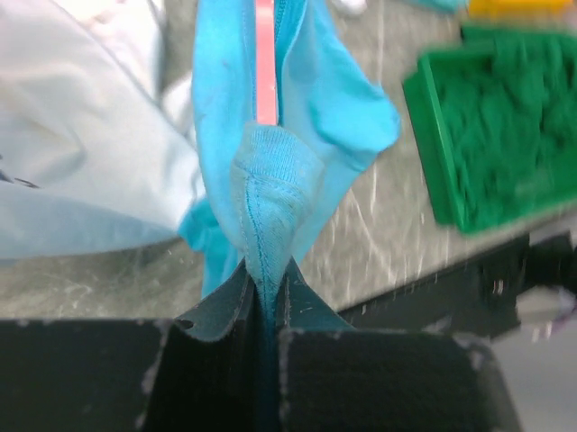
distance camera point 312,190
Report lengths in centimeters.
About 12.3 cm

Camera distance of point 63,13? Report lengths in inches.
About 11.6 in

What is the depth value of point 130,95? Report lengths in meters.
About 0.331 m

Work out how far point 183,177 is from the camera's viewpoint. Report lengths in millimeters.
About 373 mm

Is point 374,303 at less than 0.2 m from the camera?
No

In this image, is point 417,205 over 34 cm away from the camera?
Yes

